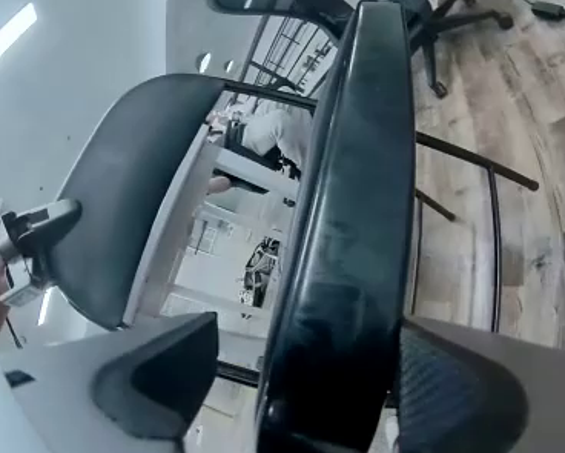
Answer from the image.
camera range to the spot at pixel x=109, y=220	51cm
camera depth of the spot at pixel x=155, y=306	55cm
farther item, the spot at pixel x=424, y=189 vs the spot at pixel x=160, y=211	the spot at pixel x=424, y=189
